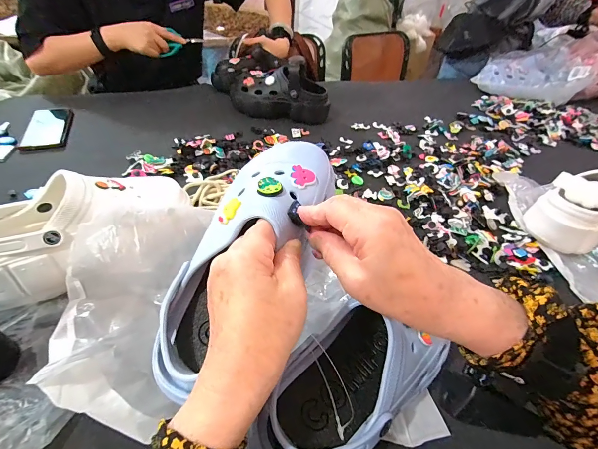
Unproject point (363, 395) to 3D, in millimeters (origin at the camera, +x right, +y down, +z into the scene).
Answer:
(58, 153, 277)

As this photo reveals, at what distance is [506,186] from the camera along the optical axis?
22.95 inches

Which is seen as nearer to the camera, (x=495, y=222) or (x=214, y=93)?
(x=495, y=222)

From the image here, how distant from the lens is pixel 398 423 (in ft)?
1.013

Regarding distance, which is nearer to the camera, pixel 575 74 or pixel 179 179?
pixel 179 179

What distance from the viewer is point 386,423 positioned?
24.3 cm

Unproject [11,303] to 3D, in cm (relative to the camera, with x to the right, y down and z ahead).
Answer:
(-32.2, 8.8, 34.6)

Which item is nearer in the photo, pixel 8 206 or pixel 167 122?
pixel 8 206

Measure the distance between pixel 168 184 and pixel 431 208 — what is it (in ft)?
1.436

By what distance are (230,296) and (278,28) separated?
93.1 centimetres

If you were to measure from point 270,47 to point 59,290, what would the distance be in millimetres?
778

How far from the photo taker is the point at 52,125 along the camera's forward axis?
0.654 meters

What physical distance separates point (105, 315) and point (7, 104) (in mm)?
683

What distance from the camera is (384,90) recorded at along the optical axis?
90.0 centimetres

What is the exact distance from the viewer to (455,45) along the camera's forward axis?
48.35 inches

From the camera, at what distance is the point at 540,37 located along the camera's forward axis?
1.450m

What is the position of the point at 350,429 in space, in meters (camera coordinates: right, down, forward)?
(0.043, 0.168, 0.254)

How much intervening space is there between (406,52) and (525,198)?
1.476 metres

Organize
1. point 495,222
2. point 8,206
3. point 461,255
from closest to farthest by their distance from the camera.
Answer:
point 8,206 → point 461,255 → point 495,222

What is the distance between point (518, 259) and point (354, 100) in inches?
22.93

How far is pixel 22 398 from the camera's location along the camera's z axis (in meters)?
0.291

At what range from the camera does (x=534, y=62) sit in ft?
3.344

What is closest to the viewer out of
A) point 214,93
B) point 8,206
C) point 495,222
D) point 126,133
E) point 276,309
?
point 276,309
